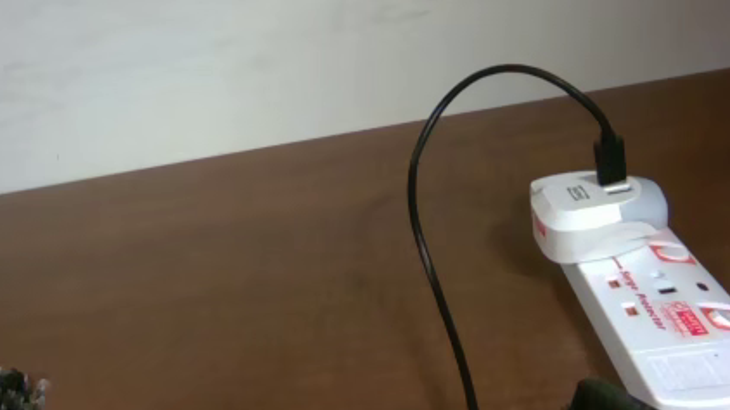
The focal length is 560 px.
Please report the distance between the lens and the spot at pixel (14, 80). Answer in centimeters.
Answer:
roughly 57.5 centimeters
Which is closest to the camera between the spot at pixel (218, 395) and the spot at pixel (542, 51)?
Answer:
the spot at pixel (218, 395)
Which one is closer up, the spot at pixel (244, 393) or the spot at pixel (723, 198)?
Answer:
the spot at pixel (244, 393)
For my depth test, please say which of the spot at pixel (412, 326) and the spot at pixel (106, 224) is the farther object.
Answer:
the spot at pixel (106, 224)
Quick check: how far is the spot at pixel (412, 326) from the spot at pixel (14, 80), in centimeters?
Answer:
roughly 51.4 centimeters
